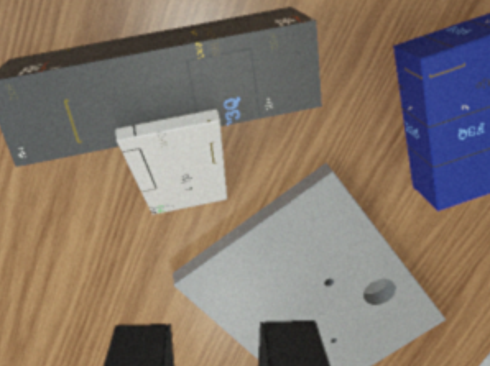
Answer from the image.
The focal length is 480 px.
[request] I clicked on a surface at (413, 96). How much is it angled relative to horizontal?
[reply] 90°
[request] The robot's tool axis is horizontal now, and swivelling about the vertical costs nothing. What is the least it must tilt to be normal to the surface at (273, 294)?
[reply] 90°
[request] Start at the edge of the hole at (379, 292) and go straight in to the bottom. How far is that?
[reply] 0.010m
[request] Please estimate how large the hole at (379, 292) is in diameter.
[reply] 0.021m
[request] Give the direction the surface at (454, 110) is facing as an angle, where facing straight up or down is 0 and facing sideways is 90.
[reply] 0°
